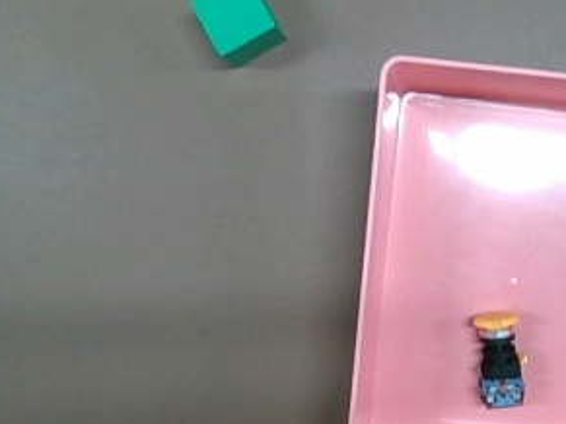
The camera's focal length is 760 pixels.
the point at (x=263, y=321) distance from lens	66.0 centimeters.
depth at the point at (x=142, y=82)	67.2 centimeters.
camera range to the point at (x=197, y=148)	66.6 centimeters.
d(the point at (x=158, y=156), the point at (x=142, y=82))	6.1 centimeters.
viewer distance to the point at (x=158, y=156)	67.2 centimeters.
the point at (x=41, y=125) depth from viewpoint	69.1 centimeters.
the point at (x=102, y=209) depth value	68.4 centimeters.
